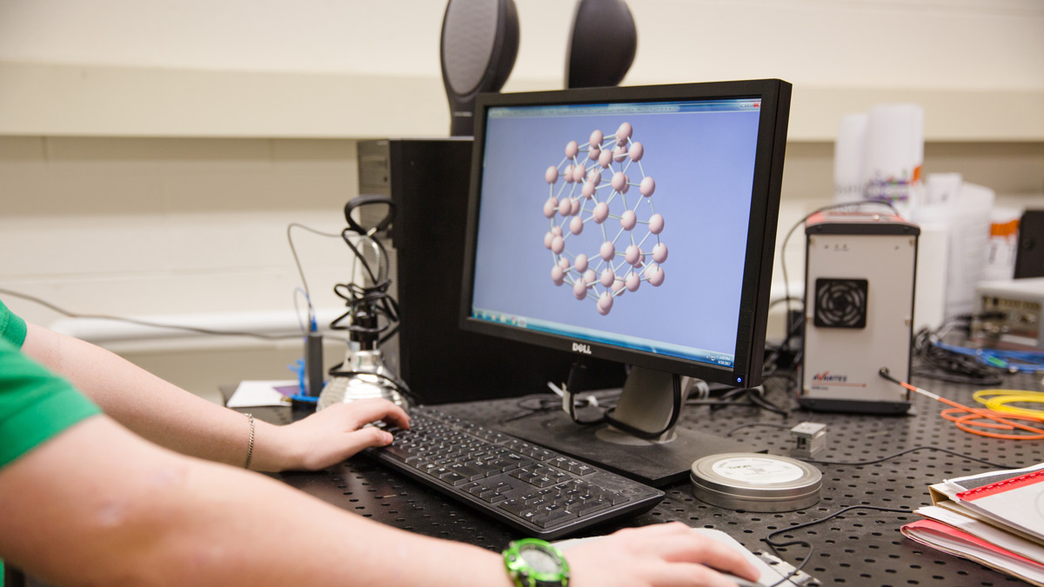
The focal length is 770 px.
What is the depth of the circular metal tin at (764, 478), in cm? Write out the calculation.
Edges: (690, 477), (821, 487)
True size ~ 12.9 cm
Size in pixels = sqrt((821 - 690)**2 + (487 - 477)**2) = 131 px
Depth = focal length * true size / size in pixels = 770 * 12.9 / 131 = 75.8 cm
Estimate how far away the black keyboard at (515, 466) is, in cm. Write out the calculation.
Edges: (392, 429), (629, 515)
True size ~ 24.6 cm
Size in pixels = sqrt((629 - 392)**2 + (515 - 429)**2) = 252 px
Depth = focal length * true size / size in pixels = 770 * 24.6 / 252 = 75.2 cm
